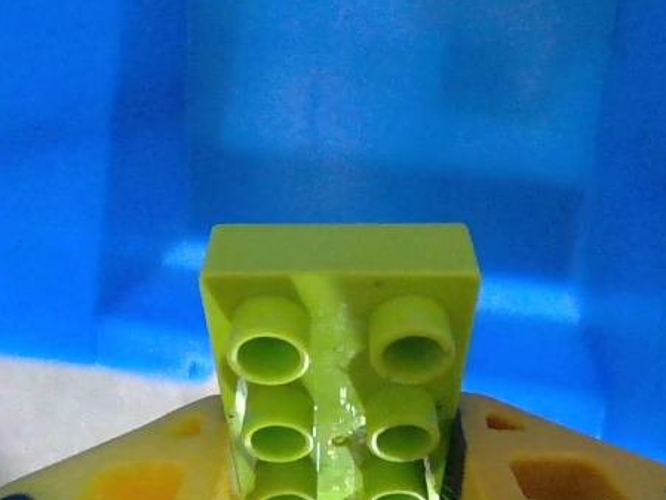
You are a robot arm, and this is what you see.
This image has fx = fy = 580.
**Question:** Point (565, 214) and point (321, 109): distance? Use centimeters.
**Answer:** 8.0 cm

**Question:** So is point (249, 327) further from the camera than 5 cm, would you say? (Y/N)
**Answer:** Y

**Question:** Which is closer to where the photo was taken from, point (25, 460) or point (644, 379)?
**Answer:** point (644, 379)

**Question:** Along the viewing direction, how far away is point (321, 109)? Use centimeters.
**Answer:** 17.7 cm

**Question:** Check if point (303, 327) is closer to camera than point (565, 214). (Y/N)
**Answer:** Y

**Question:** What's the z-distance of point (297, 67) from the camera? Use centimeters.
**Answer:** 17.5 cm

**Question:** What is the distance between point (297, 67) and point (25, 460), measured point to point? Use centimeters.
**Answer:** 20.2 cm

